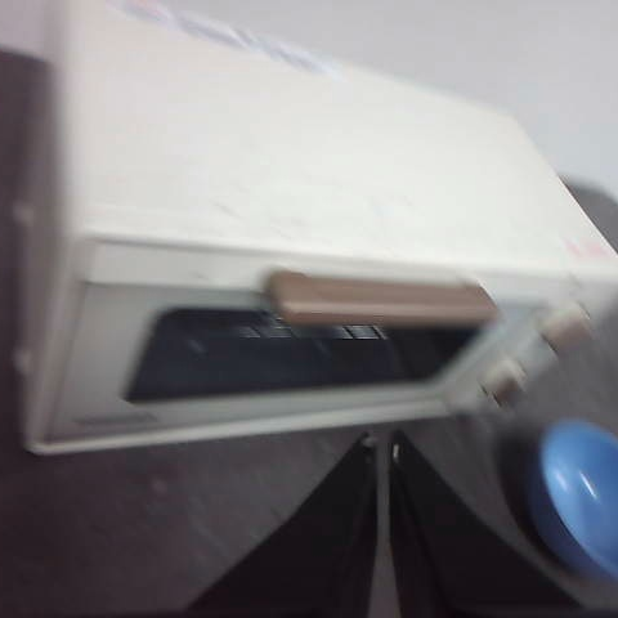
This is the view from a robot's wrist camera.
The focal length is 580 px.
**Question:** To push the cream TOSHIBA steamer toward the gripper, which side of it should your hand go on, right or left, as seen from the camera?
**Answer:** Left

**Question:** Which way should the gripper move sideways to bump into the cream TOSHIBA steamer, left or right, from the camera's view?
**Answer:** Left

